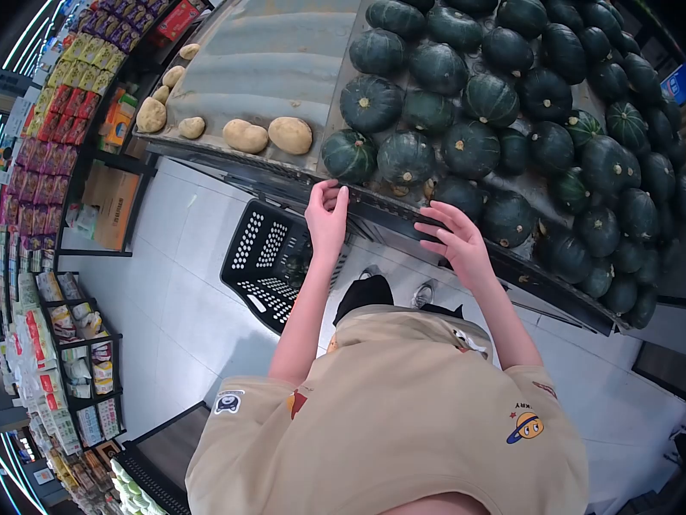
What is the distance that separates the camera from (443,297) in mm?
1317

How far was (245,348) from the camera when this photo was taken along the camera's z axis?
161.2cm

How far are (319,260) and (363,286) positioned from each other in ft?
1.591

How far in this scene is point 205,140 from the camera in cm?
58.6

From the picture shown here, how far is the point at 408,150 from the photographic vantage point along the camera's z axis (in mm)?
356

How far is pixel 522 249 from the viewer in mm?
416

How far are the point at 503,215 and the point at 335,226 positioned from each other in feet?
0.872

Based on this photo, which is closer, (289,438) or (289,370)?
(289,438)

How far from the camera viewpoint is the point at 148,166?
1.981 metres

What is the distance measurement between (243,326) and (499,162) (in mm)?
1671

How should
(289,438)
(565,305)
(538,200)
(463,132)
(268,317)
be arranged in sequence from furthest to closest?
(268,317)
(565,305)
(538,200)
(463,132)
(289,438)

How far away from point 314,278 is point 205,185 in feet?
5.873

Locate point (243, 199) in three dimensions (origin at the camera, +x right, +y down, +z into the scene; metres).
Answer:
(-0.690, -0.404, 1.710)

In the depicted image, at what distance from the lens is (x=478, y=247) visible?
326 mm

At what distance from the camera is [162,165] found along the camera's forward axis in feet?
6.468

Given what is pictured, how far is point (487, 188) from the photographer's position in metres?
0.410

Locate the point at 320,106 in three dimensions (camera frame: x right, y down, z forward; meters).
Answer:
(-0.044, -0.302, 0.463)

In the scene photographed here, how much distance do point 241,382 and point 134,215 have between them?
2596 mm

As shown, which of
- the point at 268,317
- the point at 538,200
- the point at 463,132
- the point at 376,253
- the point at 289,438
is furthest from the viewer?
the point at 376,253

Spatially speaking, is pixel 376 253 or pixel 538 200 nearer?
pixel 538 200

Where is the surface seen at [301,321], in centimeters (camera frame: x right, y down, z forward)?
(-6.2, 9.4, 37.8)

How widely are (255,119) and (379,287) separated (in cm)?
65.1

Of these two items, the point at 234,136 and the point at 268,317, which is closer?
the point at 234,136
